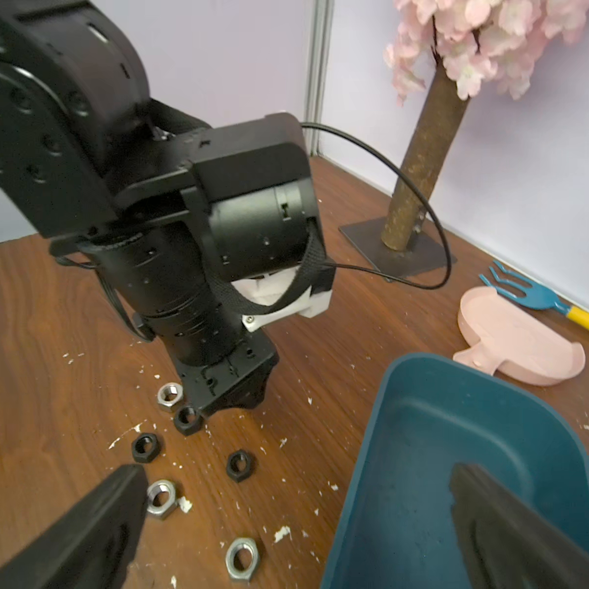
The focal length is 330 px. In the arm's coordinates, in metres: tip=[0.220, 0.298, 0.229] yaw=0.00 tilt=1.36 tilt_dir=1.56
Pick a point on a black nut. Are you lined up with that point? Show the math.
Black nut: pixel (239, 467)
Spot straight below the gripper: below the image
Offset right in the image ≈ -0.038 m
Offset up in the image ≈ 0.104 m
Image right, in the arm's axes = (cos(yaw), sin(yaw)) = (cos(0.00), sin(0.00)) = (1.000, 0.000)
Image up, in the arm's axes = (-sin(yaw), cos(yaw)) = (0.000, 1.000)
Move = offset right × image right + offset up × image up = -0.038 × (1.000, 0.000) + 0.104 × (0.000, 1.000) = (-0.038, 0.104) m
New position = tip + move = (0.220, 0.298) + (-0.038, 0.104) = (0.182, 0.402) m
Distance to move = √((-0.038)² + 0.104²) = 0.111 m
Lined up (within 0.02 m)? 0.111 ≥ 0.02, so no
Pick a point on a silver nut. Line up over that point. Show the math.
Silver nut: pixel (164, 485)
Spot straight below the gripper: below the image
Offset right in the image ≈ -0.099 m
Offset up in the image ≈ 0.083 m
Image right, in the arm's axes = (cos(yaw), sin(yaw)) = (cos(0.00), sin(0.00)) = (1.000, 0.000)
Image up, in the arm's axes = (-sin(yaw), cos(yaw)) = (0.000, 1.000)
Move = offset right × image right + offset up × image up = -0.099 × (1.000, 0.000) + 0.083 × (0.000, 1.000) = (-0.099, 0.083) m
New position = tip + move = (0.220, 0.298) + (-0.099, 0.083) = (0.121, 0.381) m
Distance to move = √((-0.099)² + 0.083²) = 0.129 m
Lined up before the move (within 0.02 m)? 0.129 ≥ 0.02, so no
